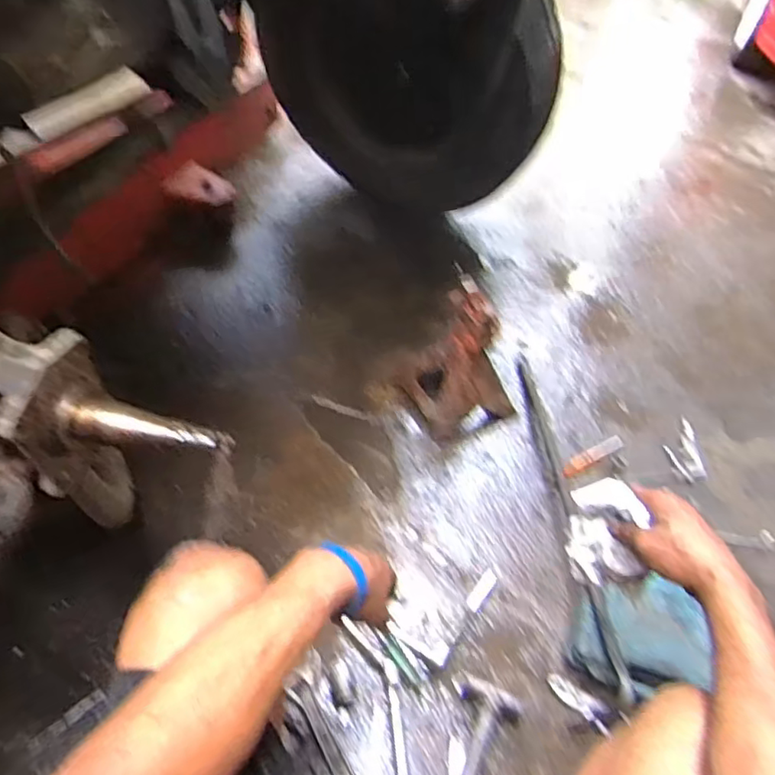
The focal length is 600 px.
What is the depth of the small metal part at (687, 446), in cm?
121.7
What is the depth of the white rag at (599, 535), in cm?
62.8
